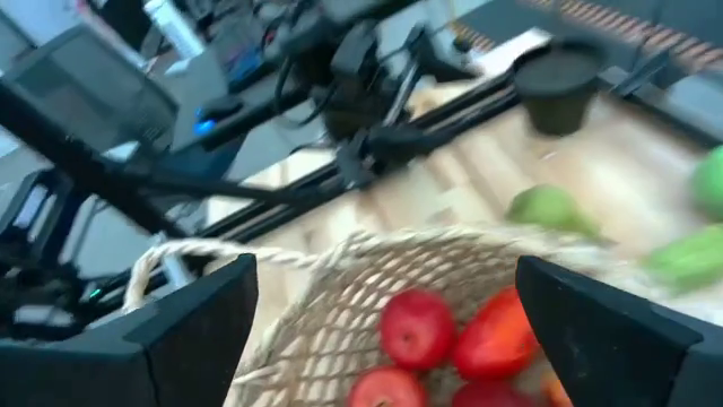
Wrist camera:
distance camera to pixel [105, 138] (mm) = 1519
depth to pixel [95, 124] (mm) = 1489
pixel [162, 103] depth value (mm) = 1693
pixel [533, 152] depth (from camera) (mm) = 544
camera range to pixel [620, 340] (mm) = 71
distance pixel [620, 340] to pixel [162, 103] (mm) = 1953
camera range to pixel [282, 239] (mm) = 622
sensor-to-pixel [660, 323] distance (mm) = 65
